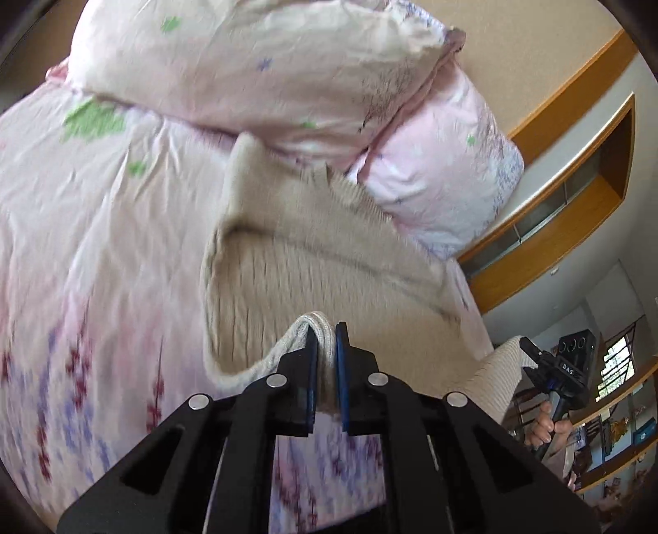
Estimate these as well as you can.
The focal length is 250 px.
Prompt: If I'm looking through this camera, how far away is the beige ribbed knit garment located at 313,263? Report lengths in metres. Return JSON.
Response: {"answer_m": 0.283}

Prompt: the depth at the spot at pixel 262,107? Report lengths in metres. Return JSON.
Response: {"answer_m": 0.269}

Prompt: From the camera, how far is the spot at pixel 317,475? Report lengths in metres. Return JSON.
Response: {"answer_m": 0.144}

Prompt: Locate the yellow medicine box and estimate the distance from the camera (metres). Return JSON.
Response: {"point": null, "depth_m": null}

